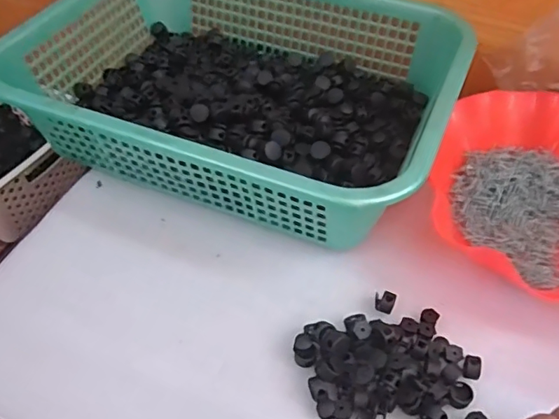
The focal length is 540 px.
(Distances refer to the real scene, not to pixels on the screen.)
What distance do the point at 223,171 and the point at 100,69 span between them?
0.823 ft

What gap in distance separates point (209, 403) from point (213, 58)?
15.16 inches

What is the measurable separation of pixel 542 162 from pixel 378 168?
0.538 feet

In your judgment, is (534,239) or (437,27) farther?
(437,27)

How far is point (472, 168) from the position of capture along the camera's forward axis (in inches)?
19.18

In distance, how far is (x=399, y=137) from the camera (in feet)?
1.65

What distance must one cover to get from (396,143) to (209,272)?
0.678 ft

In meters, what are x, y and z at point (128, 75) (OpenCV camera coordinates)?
(-0.156, -0.139, 0.573)

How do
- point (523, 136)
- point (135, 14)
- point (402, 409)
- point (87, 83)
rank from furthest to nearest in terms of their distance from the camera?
point (135, 14), point (87, 83), point (523, 136), point (402, 409)

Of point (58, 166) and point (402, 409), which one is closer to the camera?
point (402, 409)

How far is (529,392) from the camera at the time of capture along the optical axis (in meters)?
0.37

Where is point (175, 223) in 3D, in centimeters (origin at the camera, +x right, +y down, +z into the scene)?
(-9.2, 1.3, 48.0)

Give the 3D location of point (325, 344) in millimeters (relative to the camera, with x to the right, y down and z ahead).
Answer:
(33, 95, 372)

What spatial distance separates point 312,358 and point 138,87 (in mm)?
318

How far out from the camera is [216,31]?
0.66m

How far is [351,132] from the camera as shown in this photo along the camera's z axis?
0.50 metres

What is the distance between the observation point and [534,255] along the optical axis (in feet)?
1.44

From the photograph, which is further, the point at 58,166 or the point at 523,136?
the point at 58,166

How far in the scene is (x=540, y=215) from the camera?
1.535 feet

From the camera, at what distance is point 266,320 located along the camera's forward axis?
16.54 inches

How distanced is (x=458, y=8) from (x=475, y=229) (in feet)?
0.78

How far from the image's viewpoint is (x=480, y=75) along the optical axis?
0.55m

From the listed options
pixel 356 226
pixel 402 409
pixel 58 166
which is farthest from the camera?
pixel 58 166
